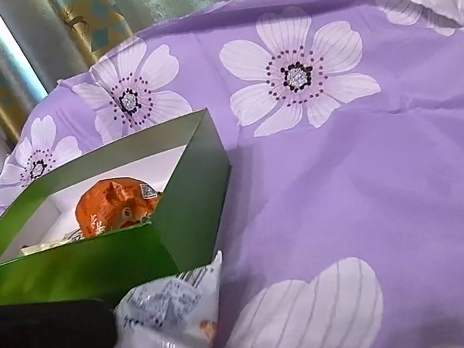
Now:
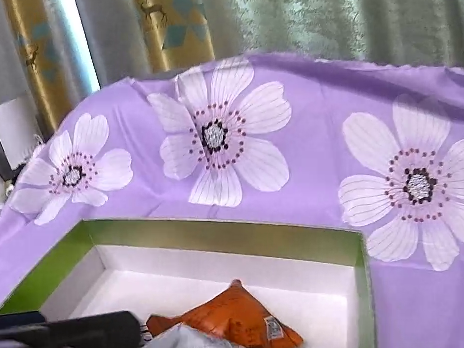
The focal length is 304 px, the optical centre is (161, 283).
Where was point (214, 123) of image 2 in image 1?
[126, 92]
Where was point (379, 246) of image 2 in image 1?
[266, 129]
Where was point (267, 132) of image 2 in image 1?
[165, 84]
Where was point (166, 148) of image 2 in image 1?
[98, 123]
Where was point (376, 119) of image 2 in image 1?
[244, 41]
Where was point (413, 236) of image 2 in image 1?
[298, 113]
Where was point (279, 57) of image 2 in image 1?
[158, 26]
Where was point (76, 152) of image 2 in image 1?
[36, 150]
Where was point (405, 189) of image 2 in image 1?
[285, 83]
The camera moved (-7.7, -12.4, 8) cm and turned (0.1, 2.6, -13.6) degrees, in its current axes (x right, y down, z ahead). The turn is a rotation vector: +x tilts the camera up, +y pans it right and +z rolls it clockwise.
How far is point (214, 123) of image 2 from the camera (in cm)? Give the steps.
Match in image 1: (126, 92)
Lens distortion: too large to triangulate
Depth ≈ 38.9 cm
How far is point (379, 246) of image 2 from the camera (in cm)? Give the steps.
Match in image 1: (266, 129)
Lens distortion: too large to triangulate
Depth ≈ 27.0 cm
